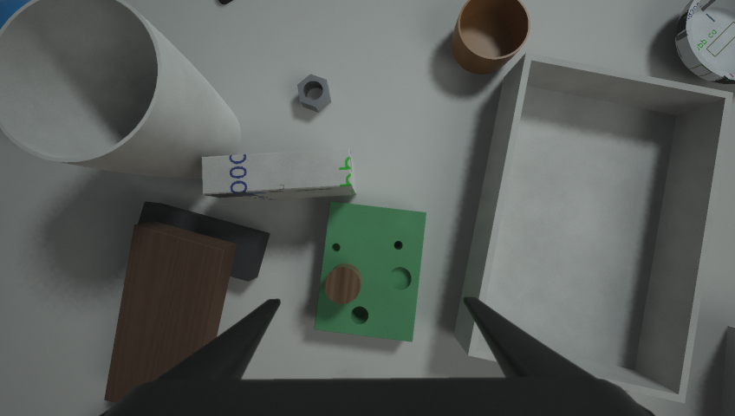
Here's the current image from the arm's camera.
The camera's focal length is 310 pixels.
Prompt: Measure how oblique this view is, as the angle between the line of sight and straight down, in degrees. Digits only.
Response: 3

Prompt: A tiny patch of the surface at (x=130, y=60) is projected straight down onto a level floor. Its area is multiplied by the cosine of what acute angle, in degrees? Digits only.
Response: 86

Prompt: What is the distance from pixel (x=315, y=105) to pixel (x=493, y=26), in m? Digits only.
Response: 0.174

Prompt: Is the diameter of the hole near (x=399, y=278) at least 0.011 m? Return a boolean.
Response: true

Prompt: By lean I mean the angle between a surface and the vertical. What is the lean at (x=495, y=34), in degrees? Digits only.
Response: 90

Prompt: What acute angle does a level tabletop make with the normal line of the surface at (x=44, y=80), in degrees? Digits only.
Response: 2

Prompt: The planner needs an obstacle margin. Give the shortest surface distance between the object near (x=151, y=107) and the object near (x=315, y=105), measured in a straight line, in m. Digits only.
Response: 0.057

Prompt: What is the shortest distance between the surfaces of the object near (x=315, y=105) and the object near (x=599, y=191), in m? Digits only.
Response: 0.147

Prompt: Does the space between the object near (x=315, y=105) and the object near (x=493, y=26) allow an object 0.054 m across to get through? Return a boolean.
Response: true

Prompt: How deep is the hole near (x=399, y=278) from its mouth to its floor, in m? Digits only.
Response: 0.005

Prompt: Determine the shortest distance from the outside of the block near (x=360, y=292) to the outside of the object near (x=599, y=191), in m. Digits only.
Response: 0.038

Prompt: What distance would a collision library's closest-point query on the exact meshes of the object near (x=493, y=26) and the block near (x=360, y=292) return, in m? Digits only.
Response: 0.132

